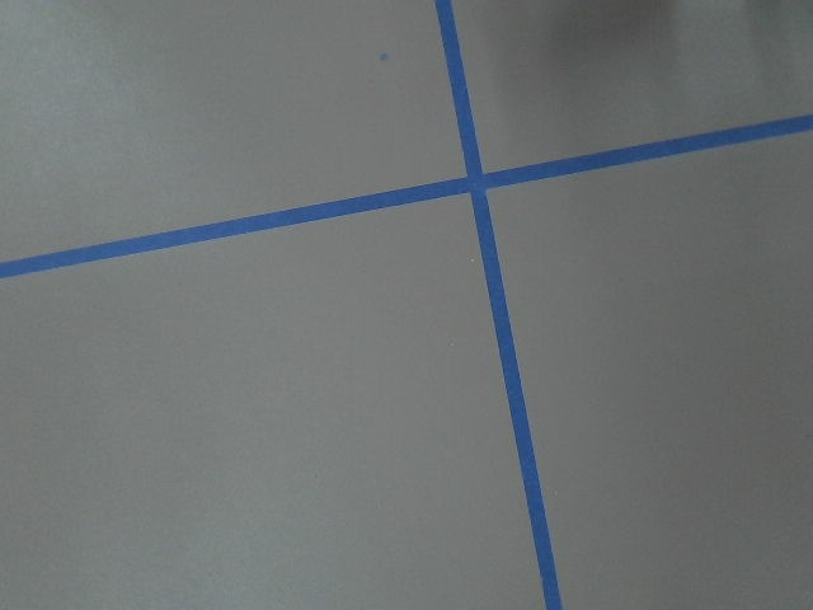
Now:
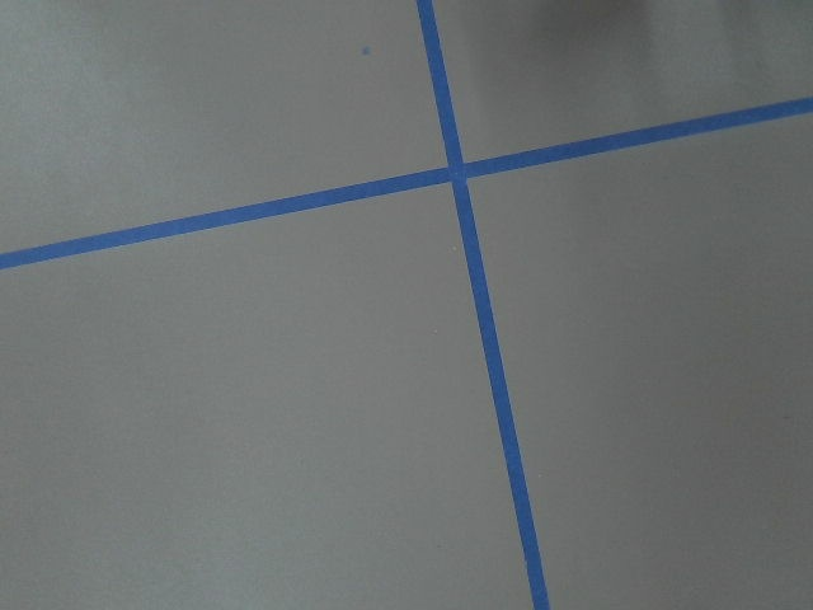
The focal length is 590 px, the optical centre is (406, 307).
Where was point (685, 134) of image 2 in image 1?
[710, 146]
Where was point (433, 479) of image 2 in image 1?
[449, 495]
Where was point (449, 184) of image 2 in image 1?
[467, 195]
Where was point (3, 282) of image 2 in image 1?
[11, 290]
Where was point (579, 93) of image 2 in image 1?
[602, 103]
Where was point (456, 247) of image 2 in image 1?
[474, 259]
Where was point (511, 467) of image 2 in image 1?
[528, 483]
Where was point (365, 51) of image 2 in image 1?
[383, 57]
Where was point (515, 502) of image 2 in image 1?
[531, 519]
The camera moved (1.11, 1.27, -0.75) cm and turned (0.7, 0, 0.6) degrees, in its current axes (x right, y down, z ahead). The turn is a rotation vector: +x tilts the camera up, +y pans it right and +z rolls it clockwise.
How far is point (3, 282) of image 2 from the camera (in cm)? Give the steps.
Match in image 1: (11, 290)
Lens distortion: small
With the camera's turn undone = (11, 290) rotated by (-0.7, 0, -0.6) degrees = (11, 301)
Parallax in y = 301 − 282 = 19 px
Pixels from centre = 301 − 307 = -6 px
Depth = (focal length × move down − pixels from centre × move ahead) / parallax = (590 × 1.27 − (-6) × (-0.75)) / 19 = (749.3 − 4.5) / 19 = 744.8 / 19 = 39.2 cm
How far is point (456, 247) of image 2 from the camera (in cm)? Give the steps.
Match in image 1: (474, 259)
Lens distortion: small
With the camera's turn undone = (474, 259) rotated by (-0.7, 0, -0.6) degrees = (473, 266)
Parallax in y = 266 − 247 = 19 px
Pixels from centre = 266 − 307 = -41 px
Depth = (focal length × move down − pixels from centre × move ahead) / parallax = (590 × 1.27 − (-41) × (-0.75)) / 19 = (749.3 − 30.75) / 19 = 718.55 / 19 = 37.8 cm
